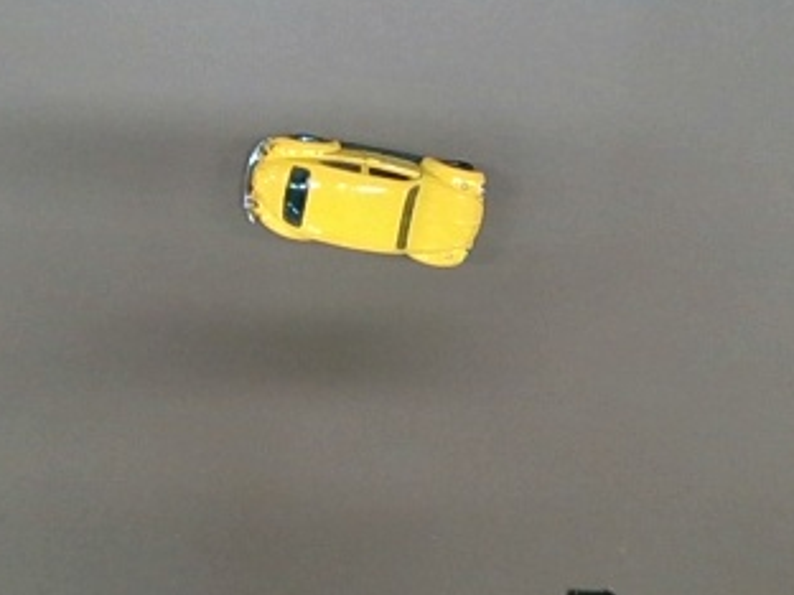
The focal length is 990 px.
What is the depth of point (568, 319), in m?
0.483
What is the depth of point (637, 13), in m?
0.444
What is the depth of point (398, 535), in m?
0.513
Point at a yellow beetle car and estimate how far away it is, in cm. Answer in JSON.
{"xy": [357, 197], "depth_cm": 43.0}
